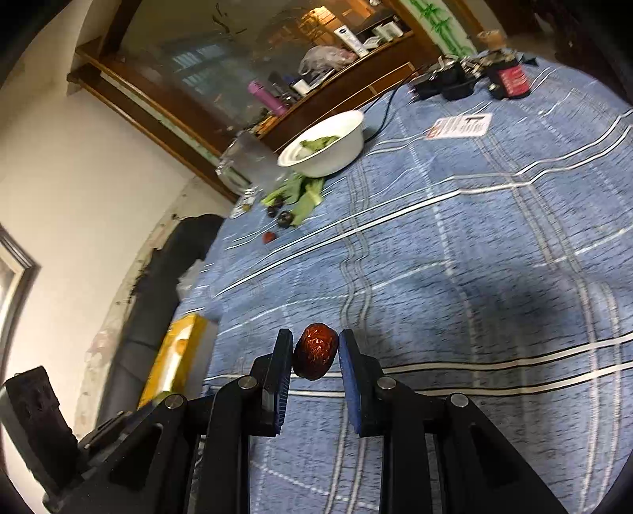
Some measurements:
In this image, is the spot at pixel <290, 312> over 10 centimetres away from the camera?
yes
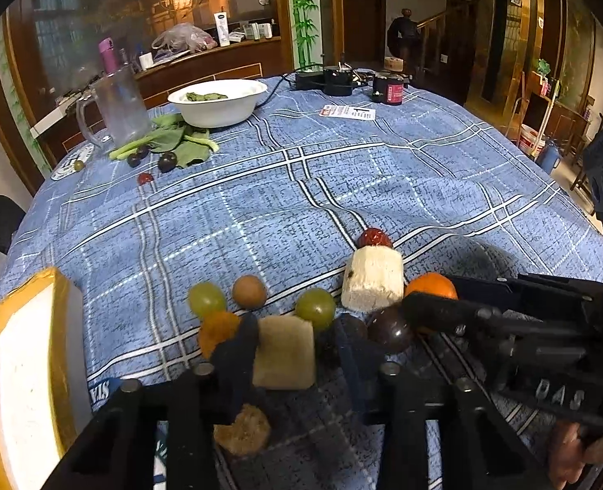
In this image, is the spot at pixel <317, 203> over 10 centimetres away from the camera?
yes
